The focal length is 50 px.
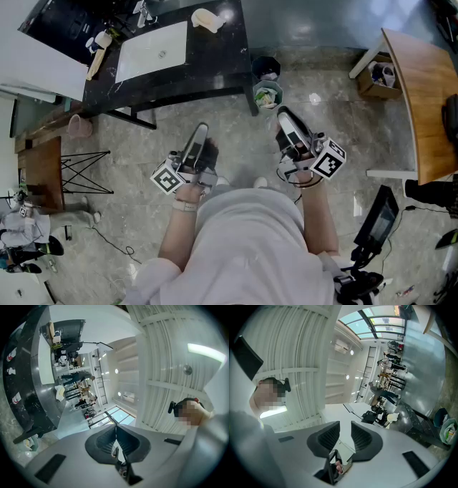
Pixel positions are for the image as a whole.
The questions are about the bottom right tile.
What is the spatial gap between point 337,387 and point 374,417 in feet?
21.053

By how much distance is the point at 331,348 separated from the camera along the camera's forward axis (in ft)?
14.058

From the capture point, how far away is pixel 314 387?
177.5 cm

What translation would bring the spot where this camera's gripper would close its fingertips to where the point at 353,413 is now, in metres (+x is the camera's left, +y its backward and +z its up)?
(-0.357, -1.723, -0.594)

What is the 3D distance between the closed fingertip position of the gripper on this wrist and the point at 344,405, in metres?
1.825

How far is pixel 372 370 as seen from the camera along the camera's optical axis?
5.676m

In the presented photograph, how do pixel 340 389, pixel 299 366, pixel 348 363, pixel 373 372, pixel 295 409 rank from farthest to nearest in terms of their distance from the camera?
1. pixel 340 389
2. pixel 348 363
3. pixel 373 372
4. pixel 295 409
5. pixel 299 366

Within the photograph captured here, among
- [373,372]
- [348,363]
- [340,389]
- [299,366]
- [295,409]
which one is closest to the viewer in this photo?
[299,366]

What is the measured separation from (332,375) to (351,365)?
123.91 inches

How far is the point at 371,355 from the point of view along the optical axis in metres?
5.130

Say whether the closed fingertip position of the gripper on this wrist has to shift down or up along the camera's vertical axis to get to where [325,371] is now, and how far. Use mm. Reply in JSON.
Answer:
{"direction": "up", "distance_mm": 811}

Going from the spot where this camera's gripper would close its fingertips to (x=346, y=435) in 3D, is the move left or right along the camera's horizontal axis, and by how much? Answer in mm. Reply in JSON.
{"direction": "right", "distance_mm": 90}

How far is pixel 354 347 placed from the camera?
538.9 centimetres

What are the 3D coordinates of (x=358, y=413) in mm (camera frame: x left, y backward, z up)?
(-991, -3406, -1218)

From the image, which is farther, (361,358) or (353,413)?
(361,358)

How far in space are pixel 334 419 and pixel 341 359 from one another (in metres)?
6.406

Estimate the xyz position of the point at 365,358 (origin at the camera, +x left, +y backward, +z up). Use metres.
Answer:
(-2.783, -5.759, 4.604)

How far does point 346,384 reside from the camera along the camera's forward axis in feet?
27.279

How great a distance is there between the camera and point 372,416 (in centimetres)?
212.6

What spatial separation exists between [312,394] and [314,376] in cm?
64.2

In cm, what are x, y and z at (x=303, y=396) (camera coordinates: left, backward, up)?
(139.8, -158.3, -3.9)

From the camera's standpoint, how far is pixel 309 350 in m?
1.119

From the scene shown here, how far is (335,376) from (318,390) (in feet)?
17.199

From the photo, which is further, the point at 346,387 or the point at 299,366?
the point at 346,387

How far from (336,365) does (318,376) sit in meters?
5.078

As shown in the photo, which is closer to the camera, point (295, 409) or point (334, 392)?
point (295, 409)

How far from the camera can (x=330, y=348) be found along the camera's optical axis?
417.9 cm
